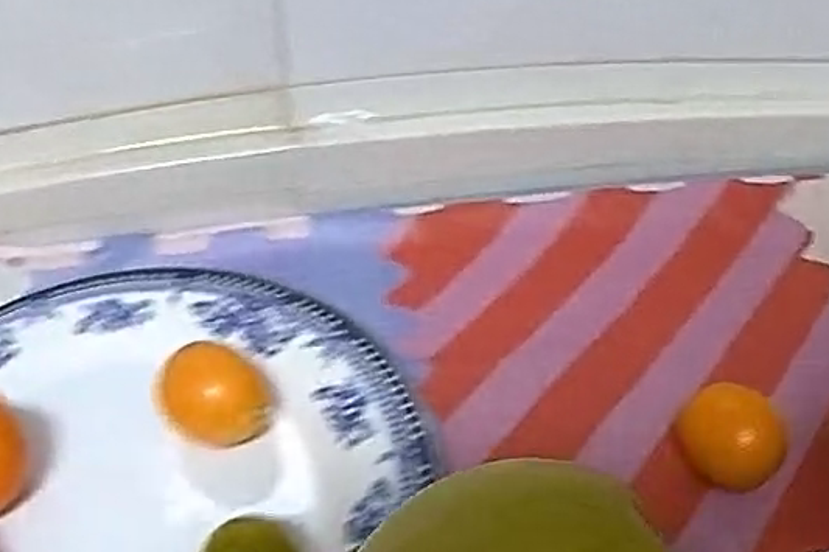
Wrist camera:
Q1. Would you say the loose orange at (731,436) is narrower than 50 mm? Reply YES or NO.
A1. YES

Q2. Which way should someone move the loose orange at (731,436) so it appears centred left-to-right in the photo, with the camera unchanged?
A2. left

